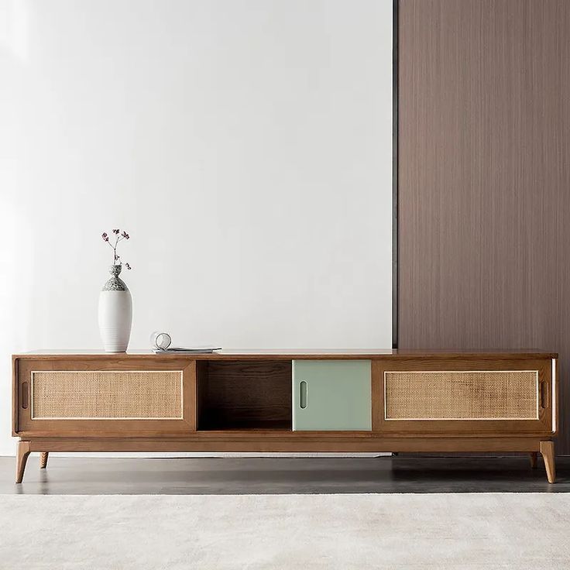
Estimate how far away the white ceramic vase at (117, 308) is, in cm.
304.9
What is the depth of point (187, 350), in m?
3.03
